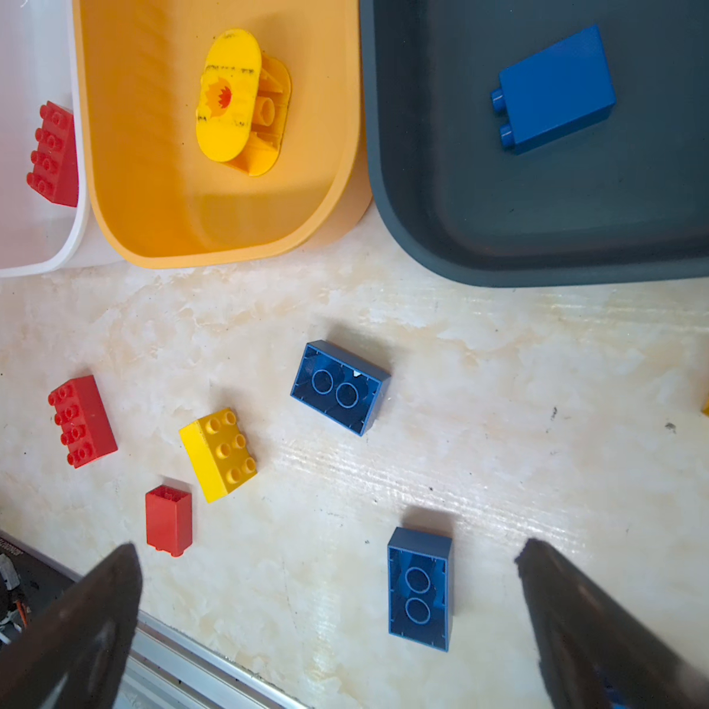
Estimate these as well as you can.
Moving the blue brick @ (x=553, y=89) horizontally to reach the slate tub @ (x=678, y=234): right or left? right
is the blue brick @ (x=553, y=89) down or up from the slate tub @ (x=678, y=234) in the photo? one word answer up
